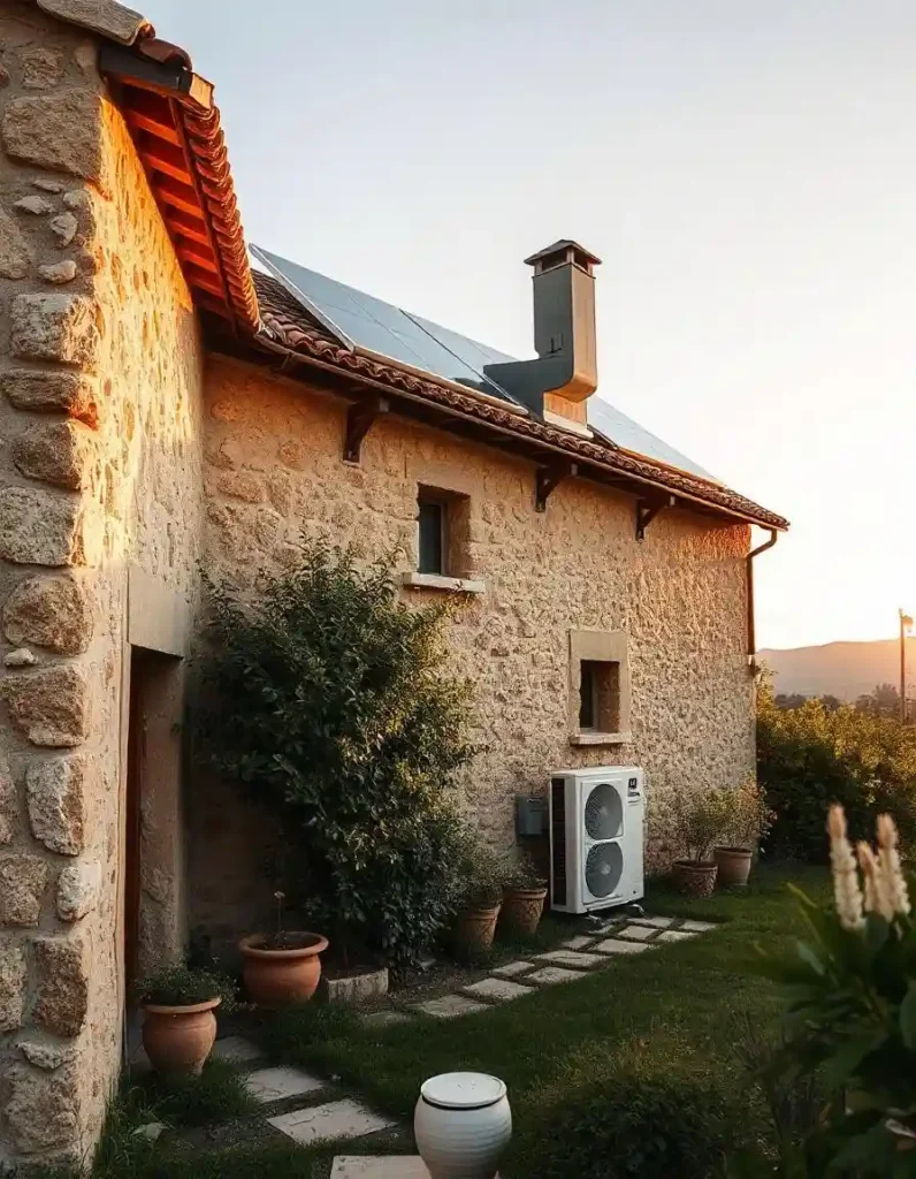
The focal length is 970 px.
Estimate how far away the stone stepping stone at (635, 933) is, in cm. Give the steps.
Endpoints: (618, 931), (658, 935)
Actual size: about 30.0 cm
Apparent size = sqrt((658 - 618)^2 + (935 - 931)^2) = 40 px
Distance = focal length * actual size / apparent size = 970 * 30.0 / 40 = 727.5 cm
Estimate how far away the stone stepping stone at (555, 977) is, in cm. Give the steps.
Endpoints: (526, 980), (579, 971)
Actual size: about 33.4 cm
Apparent size = sqrt((579 - 526)^2 + (980 - 971)^2) = 54 px
Distance = focal length * actual size / apparent size = 970 * 33.4 / 54 = 600.0 cm
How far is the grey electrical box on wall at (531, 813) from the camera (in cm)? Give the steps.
Endpoints: (531, 794), (531, 838)
Actual size: about 34.1 cm
Apparent size = 838 - 794 = 44 px
Distance = focal length * actual size / apparent size = 970 * 34.1 / 44 = 751.8 cm
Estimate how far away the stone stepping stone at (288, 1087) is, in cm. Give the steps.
Endpoints: (246, 1091), (318, 1079)
Actual size: about 32.2 cm
Apparent size = sqrt((318 - 246)^2 + (1091 - 1079)^2) = 73 px
Distance = focal length * actual size / apparent size = 970 * 32.2 / 73 = 427.9 cm
